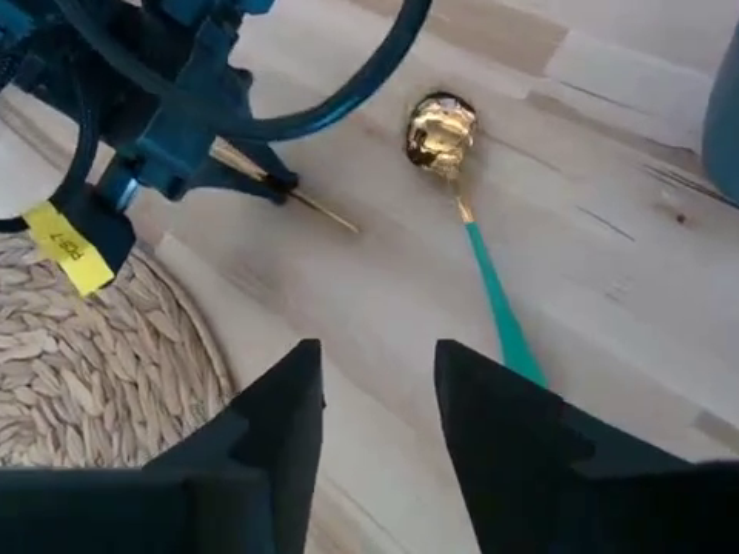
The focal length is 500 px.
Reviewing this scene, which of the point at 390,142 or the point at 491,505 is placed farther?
the point at 390,142

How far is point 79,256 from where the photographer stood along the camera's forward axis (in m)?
0.193

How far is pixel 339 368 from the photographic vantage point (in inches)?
11.04

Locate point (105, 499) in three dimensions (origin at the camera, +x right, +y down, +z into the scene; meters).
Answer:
(-0.019, 0.016, 0.034)

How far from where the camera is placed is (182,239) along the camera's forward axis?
33.2 centimetres

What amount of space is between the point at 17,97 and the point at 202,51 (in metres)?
0.349

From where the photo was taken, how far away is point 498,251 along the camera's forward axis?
26.2 centimetres

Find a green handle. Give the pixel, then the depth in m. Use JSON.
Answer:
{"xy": [501, 300], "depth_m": 0.256}

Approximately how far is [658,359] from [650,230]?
2.34 inches

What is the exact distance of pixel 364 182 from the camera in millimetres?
293

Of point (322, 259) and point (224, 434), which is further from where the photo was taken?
point (322, 259)

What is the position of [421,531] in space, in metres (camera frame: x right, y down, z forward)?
(0.026, 0.128, 0.253)

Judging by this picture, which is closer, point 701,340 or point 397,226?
point 701,340

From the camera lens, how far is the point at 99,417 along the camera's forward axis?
12.64 inches

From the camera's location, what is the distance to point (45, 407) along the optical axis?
338 millimetres

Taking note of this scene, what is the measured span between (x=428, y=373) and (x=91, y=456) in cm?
23.0

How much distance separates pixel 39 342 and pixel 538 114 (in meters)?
0.363

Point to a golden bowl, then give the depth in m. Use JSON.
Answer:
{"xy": [439, 131], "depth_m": 0.277}

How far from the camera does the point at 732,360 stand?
222 mm
